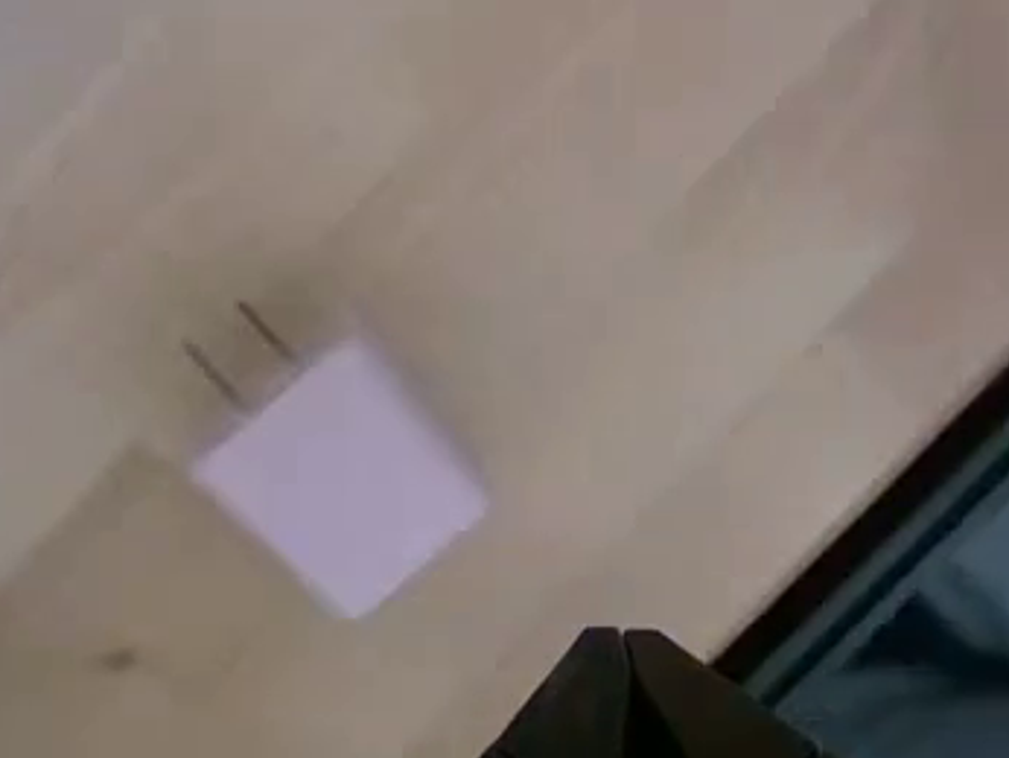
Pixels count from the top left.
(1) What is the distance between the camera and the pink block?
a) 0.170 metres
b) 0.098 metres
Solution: a
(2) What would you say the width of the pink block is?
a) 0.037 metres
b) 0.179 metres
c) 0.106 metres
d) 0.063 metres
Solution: a
